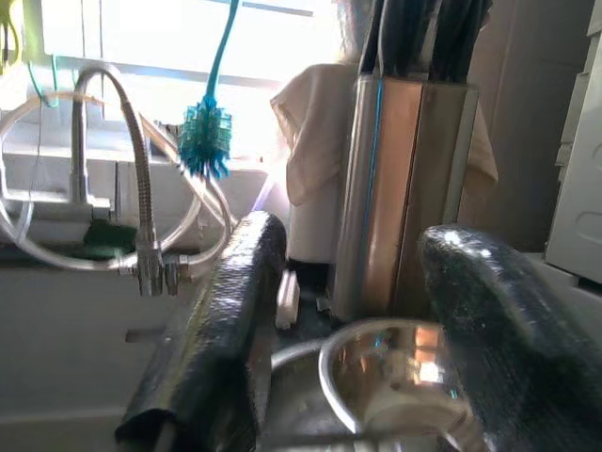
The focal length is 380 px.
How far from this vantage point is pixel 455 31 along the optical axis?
12.76 inches

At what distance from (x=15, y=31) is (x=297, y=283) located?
463mm

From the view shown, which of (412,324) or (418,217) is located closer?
(412,324)

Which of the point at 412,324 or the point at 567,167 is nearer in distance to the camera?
the point at 412,324

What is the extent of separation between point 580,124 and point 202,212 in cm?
50.1

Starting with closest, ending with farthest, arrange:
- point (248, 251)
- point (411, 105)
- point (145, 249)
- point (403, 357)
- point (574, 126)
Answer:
1. point (248, 251)
2. point (403, 357)
3. point (411, 105)
4. point (145, 249)
5. point (574, 126)

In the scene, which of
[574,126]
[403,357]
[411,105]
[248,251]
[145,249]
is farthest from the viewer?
[574,126]

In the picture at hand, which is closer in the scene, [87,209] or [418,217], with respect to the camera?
[418,217]

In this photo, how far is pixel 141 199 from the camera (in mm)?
387

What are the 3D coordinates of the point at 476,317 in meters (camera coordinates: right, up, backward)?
(0.033, -0.018, -0.070)

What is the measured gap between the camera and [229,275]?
0.066m

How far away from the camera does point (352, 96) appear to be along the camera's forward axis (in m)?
0.382

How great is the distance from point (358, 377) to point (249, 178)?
0.366m

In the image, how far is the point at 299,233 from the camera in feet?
1.518

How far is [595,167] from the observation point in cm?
44.3

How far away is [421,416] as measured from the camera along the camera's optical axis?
0.735ft

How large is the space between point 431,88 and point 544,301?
29.6 cm

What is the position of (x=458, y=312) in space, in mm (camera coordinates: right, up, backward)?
(33, -19, -78)

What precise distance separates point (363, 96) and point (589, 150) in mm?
312

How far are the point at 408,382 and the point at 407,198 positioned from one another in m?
0.159

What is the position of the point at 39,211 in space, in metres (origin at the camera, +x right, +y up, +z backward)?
(-0.329, 0.013, -0.470)

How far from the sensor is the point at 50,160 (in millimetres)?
504

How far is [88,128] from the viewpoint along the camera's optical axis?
1.718 feet
